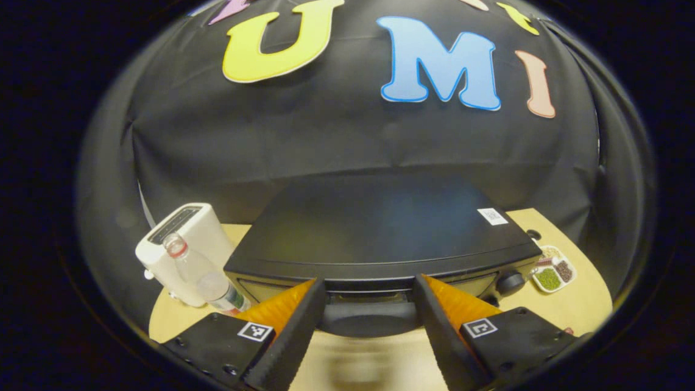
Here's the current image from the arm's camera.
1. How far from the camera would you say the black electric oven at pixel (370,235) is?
19.1 centimetres.
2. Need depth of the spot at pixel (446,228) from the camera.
18.7 centimetres.
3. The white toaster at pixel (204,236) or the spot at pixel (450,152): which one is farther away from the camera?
The spot at pixel (450,152).
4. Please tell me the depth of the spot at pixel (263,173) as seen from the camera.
47.8 centimetres.
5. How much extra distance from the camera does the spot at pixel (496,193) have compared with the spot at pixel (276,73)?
13.6 centimetres.
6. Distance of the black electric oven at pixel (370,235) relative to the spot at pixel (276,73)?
45.1 centimetres.
